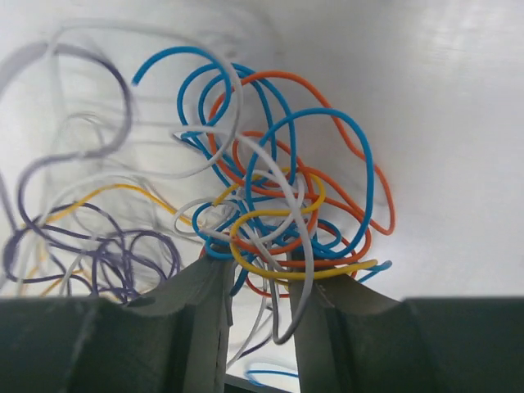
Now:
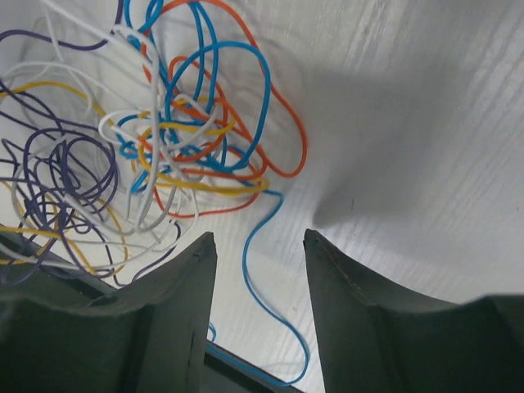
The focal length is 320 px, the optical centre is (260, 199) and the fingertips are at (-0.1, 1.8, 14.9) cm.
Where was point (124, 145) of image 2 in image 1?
[208, 242]
